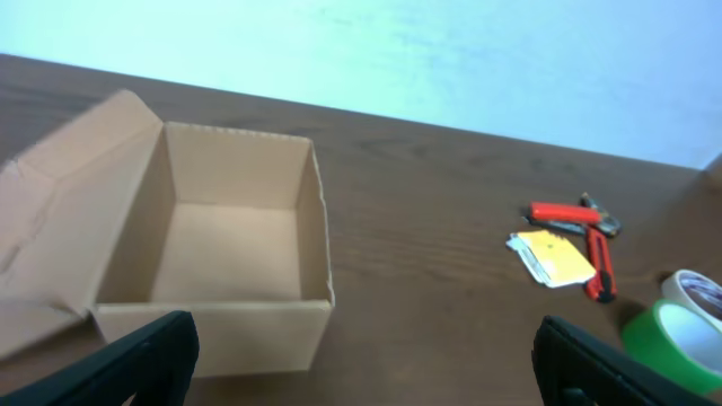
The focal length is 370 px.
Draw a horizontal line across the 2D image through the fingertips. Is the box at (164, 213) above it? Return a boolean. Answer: true
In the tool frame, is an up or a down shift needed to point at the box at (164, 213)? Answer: down
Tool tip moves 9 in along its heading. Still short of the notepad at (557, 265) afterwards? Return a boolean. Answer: true
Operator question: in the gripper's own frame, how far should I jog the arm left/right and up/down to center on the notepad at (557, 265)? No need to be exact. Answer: right by 10 in / down by 8 in
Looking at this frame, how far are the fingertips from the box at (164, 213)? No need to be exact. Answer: 12 in
